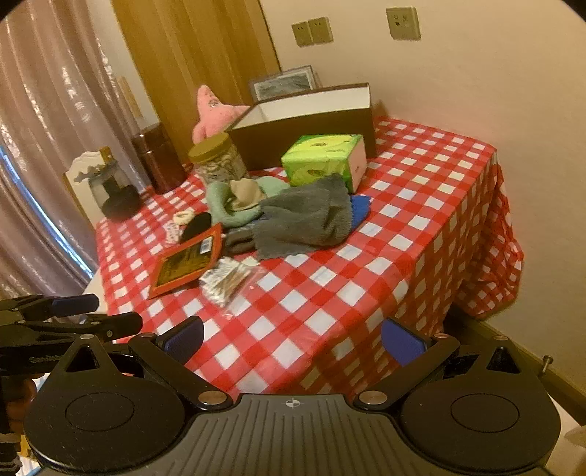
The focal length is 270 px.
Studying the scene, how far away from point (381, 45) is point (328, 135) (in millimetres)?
347

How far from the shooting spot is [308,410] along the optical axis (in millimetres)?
54

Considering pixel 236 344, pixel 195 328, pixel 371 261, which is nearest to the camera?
pixel 195 328

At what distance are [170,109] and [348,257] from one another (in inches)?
30.19

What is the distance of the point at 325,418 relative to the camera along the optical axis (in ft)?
0.166

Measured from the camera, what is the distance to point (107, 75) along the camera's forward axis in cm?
105.6

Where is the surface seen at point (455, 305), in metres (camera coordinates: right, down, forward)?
(0.633, 0.200, 0.915)

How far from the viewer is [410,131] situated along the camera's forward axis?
607 mm

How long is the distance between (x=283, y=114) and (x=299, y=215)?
1.708 ft

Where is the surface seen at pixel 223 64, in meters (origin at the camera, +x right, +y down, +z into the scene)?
(-0.236, -0.659, 0.768)

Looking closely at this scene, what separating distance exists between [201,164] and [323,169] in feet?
0.785

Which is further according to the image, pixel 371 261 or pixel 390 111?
pixel 390 111

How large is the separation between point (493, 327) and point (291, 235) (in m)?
0.943

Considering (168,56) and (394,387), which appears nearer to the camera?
(394,387)

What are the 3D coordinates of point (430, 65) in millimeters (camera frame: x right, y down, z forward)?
(338, -457, 485)

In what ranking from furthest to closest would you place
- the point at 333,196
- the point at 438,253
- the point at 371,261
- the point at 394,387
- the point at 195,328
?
the point at 333,196
the point at 438,253
the point at 371,261
the point at 195,328
the point at 394,387

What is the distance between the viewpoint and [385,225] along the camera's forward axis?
0.405 meters

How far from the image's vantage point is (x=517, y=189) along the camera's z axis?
49.3cm

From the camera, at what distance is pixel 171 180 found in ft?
2.347

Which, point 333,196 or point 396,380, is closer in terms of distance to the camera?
point 396,380

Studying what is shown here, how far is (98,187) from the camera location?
0.607m

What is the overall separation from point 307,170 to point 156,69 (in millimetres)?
647

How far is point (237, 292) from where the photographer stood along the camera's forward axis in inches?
15.15
